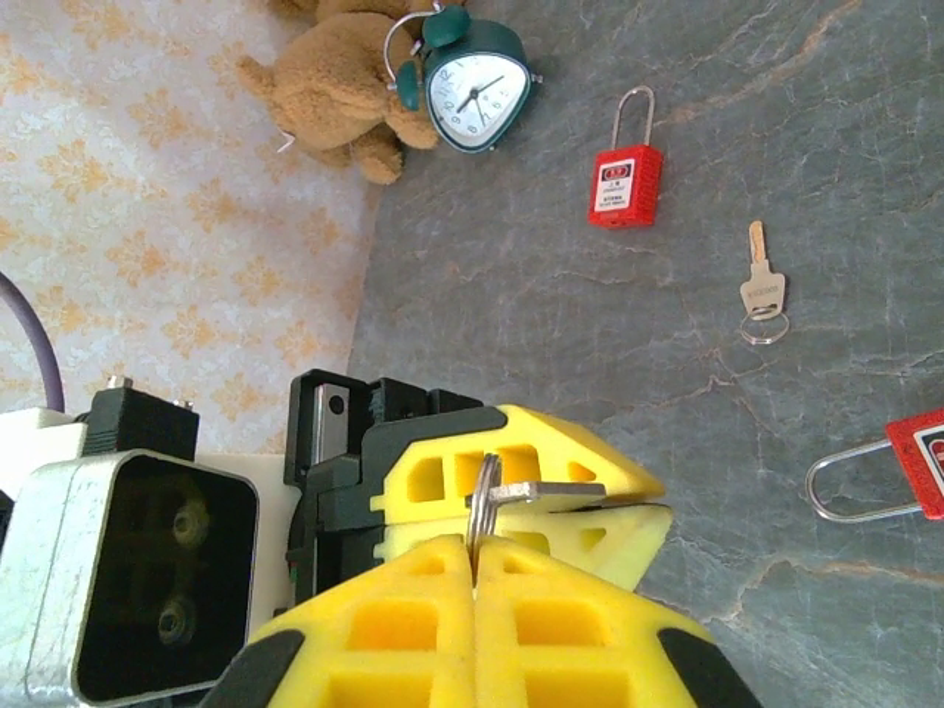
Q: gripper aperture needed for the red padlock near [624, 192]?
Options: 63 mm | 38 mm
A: 38 mm
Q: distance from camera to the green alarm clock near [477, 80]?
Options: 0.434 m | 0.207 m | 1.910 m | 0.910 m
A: 0.434 m
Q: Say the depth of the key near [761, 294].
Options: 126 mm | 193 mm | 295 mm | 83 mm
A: 295 mm
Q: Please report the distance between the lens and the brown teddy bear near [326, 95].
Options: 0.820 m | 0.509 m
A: 0.509 m
